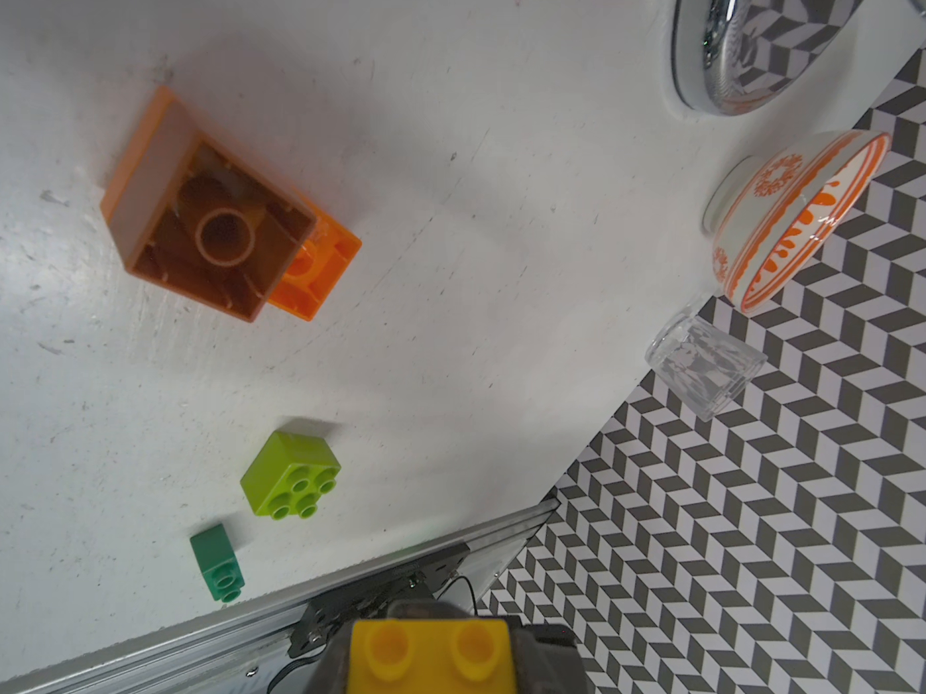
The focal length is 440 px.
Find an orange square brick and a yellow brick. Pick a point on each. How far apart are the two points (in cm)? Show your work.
Orange square brick: at (315, 272), depth: about 15.6 cm
Yellow brick: at (427, 683), depth: about 7.8 cm
Gap across the image: about 9.5 cm
Depth gap = 15.6 - 7.8 = 7.8 cm
Straight-line distance = sqrt(gap across the image^2 + depth gap^2) = sqrt(9.5^2 + 7.8^2) = 12.3 cm
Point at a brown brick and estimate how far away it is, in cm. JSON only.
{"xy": [215, 219], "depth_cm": 10.6}
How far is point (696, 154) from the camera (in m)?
0.276
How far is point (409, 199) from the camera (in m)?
0.170
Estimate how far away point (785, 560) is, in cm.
53.0
